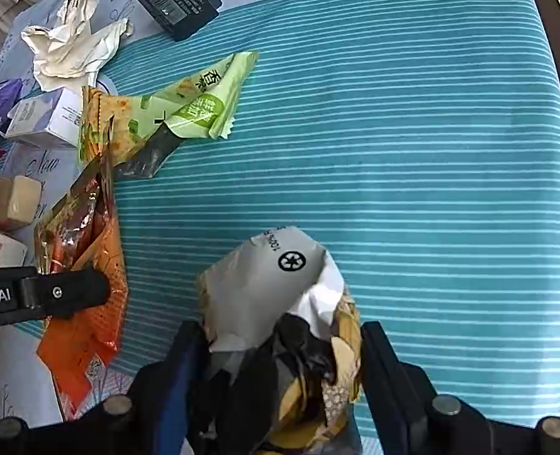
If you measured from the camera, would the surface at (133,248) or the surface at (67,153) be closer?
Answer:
the surface at (133,248)
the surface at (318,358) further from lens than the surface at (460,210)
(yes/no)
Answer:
no
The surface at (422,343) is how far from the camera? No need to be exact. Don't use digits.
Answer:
one hundred twenty-eight millimetres
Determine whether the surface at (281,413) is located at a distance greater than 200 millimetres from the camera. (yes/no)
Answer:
no
